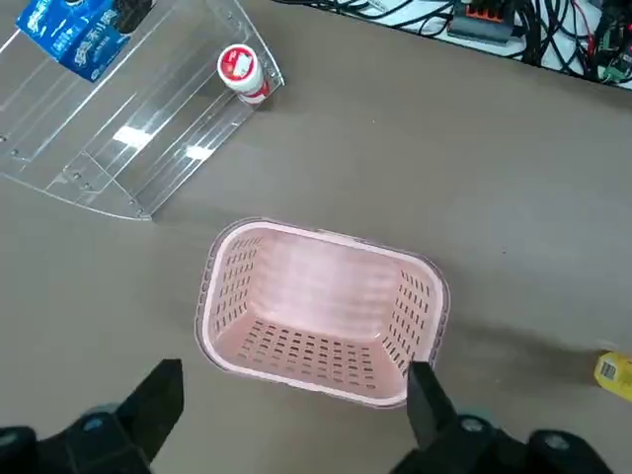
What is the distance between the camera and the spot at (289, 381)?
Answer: 0.485 m.
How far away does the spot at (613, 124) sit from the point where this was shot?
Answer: 0.609 m.
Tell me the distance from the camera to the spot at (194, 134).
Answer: 0.623 m.
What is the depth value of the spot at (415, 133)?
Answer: 0.618 m.
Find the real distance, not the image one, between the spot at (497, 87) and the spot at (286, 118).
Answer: 0.341 m.
